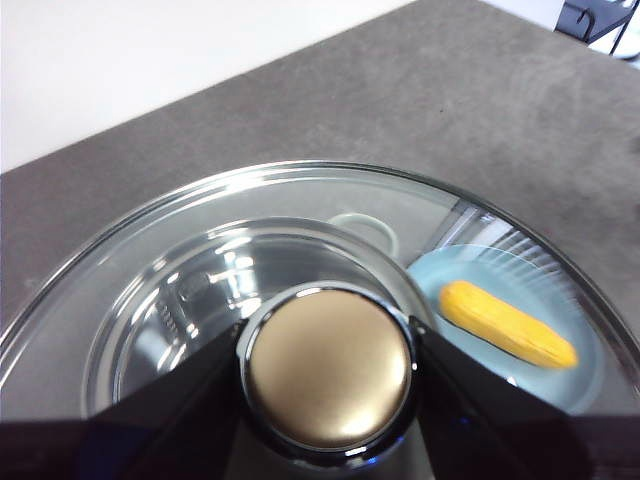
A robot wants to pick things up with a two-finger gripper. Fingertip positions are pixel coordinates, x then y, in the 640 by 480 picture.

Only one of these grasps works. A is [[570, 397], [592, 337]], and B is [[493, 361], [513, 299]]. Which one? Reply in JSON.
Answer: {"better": "B", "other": "slips"}

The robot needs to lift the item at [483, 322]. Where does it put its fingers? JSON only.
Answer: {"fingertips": [[489, 356], [512, 301]]}

